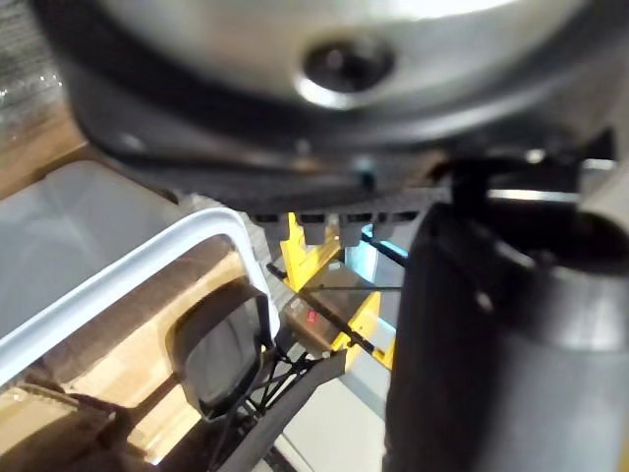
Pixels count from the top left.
Is the point at (251, 212) in excess of 10 centimeters from the lens?
Options: Yes | No
No
From where the camera is, is the point at (304, 198) the more distant one compared to the point at (557, 352)?
Options: Yes | No
Yes
Say the depth of the point at (23, 315).
Options: 5.1 centimeters | 26.5 centimeters | 15.3 centimeters | 8.9 centimeters
26.5 centimeters
